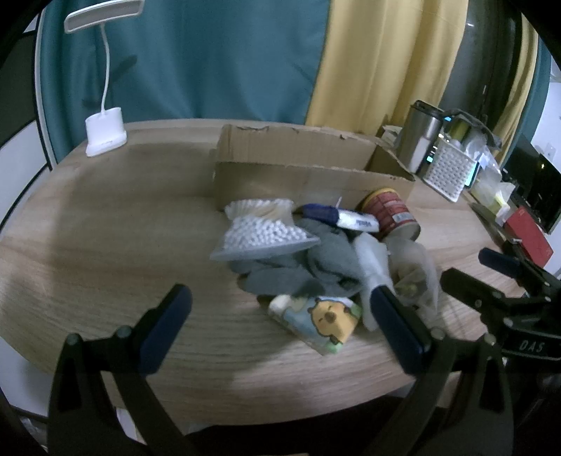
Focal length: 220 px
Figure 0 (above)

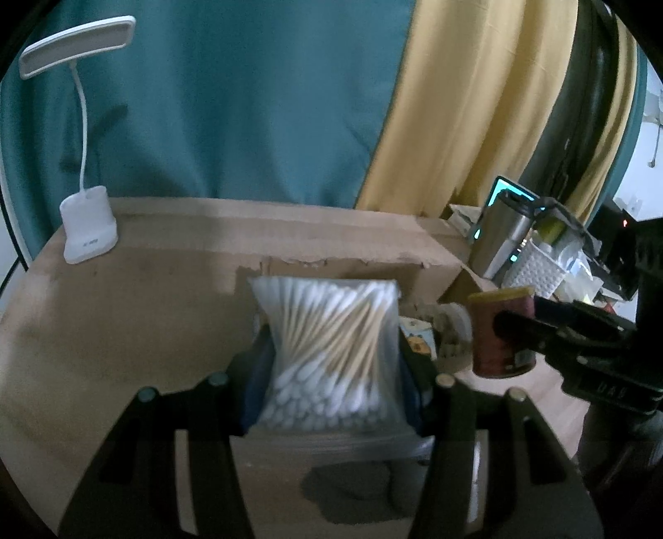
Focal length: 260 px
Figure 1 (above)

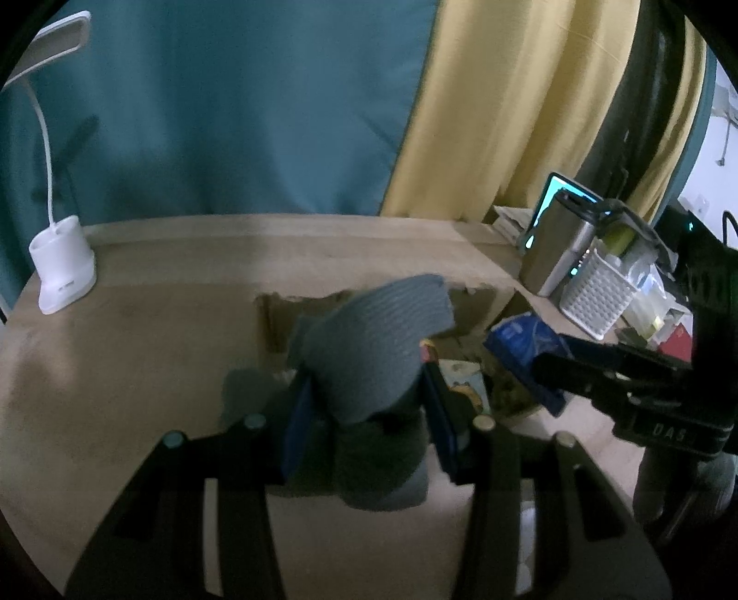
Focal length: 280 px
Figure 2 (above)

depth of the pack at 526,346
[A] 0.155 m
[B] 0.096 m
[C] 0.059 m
[A] 0.155 m
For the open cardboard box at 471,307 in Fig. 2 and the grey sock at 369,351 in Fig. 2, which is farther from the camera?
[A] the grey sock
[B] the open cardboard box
[B] the open cardboard box
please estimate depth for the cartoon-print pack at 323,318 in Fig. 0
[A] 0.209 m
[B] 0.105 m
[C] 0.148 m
[C] 0.148 m
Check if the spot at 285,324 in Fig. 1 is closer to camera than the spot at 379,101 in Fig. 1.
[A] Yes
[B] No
[A] Yes
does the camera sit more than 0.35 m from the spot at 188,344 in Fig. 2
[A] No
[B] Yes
[A] No
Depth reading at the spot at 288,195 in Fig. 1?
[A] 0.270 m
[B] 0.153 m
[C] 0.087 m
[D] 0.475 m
[D] 0.475 m
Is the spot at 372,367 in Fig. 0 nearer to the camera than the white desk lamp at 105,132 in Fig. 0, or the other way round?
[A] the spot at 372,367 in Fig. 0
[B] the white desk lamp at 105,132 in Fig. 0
[A] the spot at 372,367 in Fig. 0
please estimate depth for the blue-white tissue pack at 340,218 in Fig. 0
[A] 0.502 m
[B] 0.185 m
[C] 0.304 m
[B] 0.185 m
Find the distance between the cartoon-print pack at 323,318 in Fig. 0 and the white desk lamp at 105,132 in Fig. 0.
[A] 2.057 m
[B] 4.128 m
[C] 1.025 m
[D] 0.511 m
[D] 0.511 m
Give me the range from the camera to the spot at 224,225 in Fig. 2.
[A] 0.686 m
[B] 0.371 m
[B] 0.371 m
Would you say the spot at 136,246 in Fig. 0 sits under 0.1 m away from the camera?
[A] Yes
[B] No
[B] No
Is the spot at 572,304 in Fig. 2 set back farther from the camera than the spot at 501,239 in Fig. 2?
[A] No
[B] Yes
[A] No
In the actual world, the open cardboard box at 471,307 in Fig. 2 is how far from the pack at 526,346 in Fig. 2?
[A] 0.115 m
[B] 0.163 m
[A] 0.115 m
